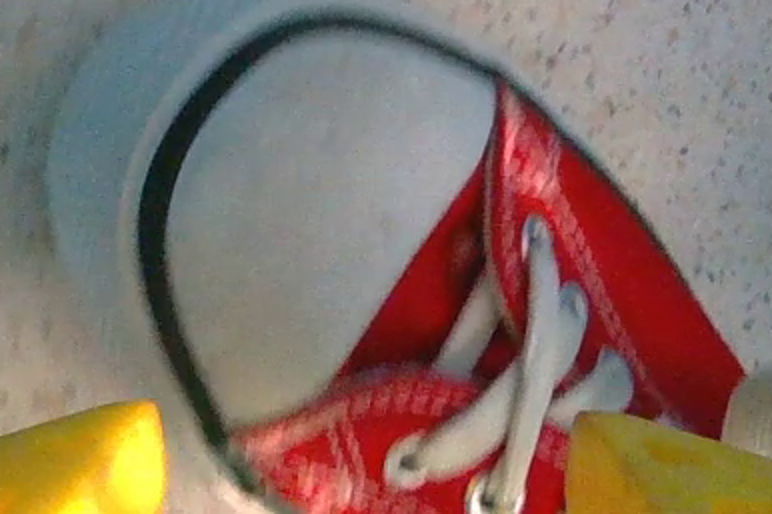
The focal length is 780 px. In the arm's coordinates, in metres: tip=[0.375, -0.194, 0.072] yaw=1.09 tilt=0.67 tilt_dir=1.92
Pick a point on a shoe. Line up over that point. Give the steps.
Shoe: at (391, 277)
Spot straight below the gripper: (296, 404)
Error right in the image ≈ 0.014 m
Error up in the image ≈ 0.018 m
Image right, in the arm's axes = (cos(yaw), sin(yaw)) = (cos(1.09), sin(1.09)) = (0.462, 0.887)
Image up, in the arm's axes = (-sin(yaw), cos(yaw)) = (-0.887, 0.462)
Move = error right × image right + error up × image up = 0.014 × (0.462, 0.887) + 0.018 × (-0.887, 0.462) = (-0.009, 0.021) m
Target = tip + move = (0.375, -0.194) + (-0.009, 0.021) = (0.366, -0.173) m
Distance to move = √((-0.009)² + 0.021²) = 0.023 m
Lined up before moving (within 0.02 m)? 0.023 ≥ 0.02, so no
